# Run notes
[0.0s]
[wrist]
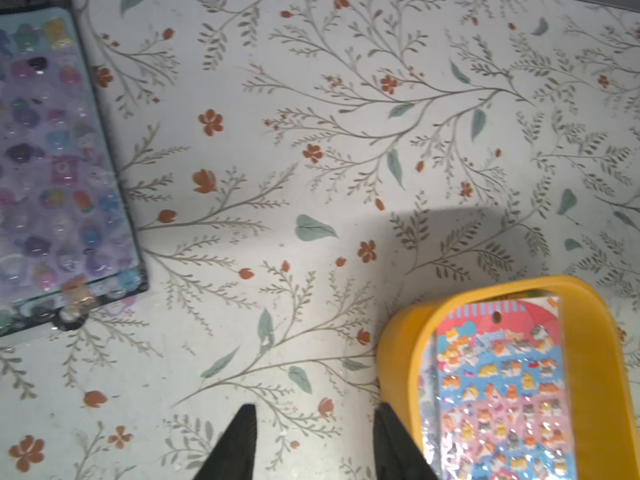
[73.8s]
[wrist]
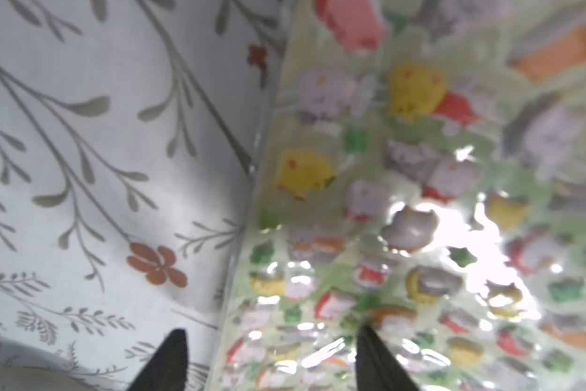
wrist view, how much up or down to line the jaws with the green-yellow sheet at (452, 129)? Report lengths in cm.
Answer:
6.9 centimeters up
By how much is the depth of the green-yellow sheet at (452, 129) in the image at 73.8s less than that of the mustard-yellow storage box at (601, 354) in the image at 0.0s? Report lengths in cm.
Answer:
13.9 centimeters
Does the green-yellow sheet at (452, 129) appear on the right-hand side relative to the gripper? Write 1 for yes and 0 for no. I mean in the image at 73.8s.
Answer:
1
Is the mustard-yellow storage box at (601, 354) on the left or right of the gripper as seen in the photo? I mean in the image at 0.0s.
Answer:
right
